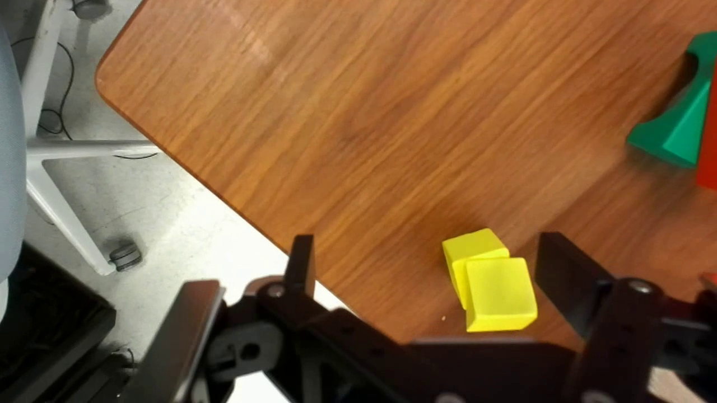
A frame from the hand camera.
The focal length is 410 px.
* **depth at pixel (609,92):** 221 millimeters
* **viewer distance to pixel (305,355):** 94 millimeters
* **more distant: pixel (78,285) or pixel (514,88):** pixel (78,285)
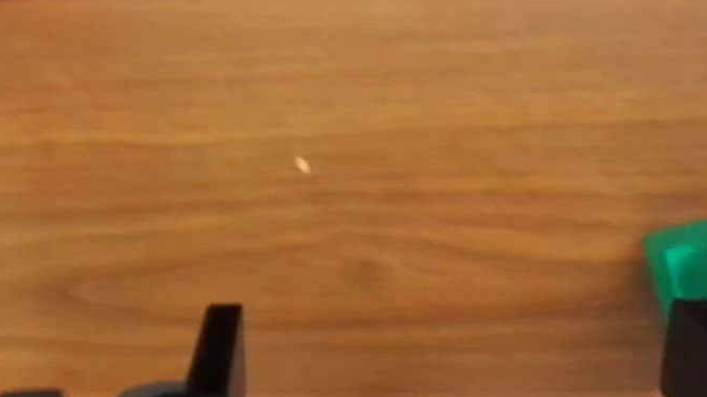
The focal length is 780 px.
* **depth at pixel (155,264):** 343 millimeters
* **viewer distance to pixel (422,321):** 342 millimeters
